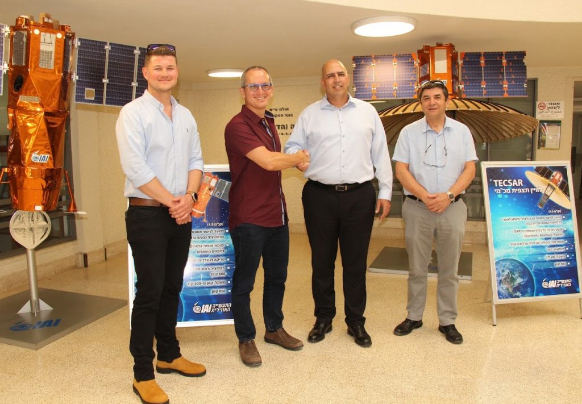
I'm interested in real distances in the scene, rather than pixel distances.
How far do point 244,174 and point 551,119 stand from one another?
16.7ft

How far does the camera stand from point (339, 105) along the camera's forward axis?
2.86 metres

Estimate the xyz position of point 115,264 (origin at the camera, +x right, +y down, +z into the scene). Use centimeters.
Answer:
(-195, 70, 523)

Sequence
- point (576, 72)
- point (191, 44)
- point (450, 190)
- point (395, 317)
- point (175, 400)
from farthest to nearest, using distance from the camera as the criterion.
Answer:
point (576, 72)
point (191, 44)
point (395, 317)
point (450, 190)
point (175, 400)

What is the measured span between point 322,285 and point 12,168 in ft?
7.21

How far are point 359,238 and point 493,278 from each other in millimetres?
1164

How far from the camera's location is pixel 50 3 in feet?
10.5

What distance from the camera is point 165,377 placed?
263 centimetres

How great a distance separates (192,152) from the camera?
251 cm

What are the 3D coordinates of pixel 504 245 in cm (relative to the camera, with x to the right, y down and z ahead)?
(154, 31, 338)

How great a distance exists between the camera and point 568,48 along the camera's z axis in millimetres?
4855

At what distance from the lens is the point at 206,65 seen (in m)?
5.66

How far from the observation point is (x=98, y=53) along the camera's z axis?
334 centimetres

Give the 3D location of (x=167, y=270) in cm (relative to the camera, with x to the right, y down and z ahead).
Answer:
(-63, 35, 241)

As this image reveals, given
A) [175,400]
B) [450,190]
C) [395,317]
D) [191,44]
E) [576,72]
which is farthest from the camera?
[576,72]

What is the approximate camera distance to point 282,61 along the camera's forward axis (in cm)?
552

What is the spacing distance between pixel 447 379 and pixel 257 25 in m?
3.00

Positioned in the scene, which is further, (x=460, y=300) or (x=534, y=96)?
(x=534, y=96)

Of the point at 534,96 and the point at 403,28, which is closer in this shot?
the point at 403,28

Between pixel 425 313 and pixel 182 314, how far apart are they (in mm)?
1797

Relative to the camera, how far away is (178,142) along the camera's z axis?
2340 millimetres

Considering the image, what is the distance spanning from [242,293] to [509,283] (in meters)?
1.97

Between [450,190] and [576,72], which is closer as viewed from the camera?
[450,190]
